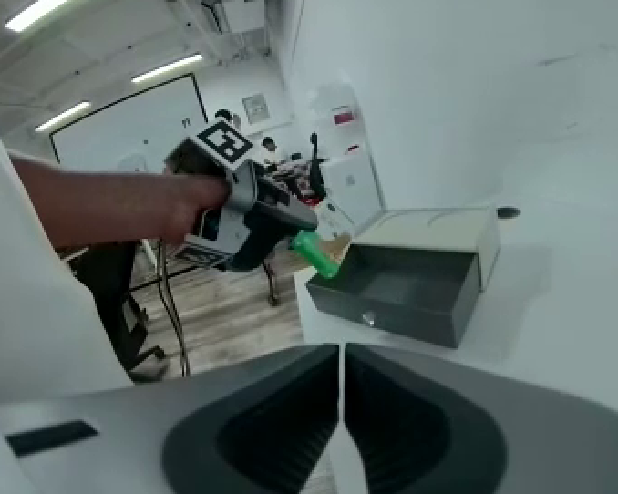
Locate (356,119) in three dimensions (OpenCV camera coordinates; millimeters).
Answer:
(272, -753, 1501)

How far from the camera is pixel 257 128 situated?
4.460 m

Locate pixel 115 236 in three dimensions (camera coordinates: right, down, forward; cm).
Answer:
(-19.6, -0.6, 25.6)

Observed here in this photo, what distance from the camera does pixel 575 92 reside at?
0.320 metres

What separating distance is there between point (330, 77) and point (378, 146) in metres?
0.819

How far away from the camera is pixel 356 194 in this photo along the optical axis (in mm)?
1629

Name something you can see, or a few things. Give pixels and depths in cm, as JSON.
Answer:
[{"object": "container", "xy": [405, 292], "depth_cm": 40.6}]

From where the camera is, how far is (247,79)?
13.833ft

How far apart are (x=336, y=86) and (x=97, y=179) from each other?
1551mm

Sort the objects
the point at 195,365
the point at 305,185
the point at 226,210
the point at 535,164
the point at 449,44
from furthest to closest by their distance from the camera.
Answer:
the point at 305,185, the point at 195,365, the point at 449,44, the point at 535,164, the point at 226,210

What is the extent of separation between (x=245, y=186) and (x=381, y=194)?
1.443m

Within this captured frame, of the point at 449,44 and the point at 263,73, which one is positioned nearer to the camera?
the point at 449,44

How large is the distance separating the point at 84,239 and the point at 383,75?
1.228 metres

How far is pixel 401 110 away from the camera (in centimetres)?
101.0

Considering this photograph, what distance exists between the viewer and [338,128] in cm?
151.9

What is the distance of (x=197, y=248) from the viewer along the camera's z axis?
26.2cm

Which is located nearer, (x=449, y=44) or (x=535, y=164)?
(x=535, y=164)

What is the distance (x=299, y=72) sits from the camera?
9.116 ft
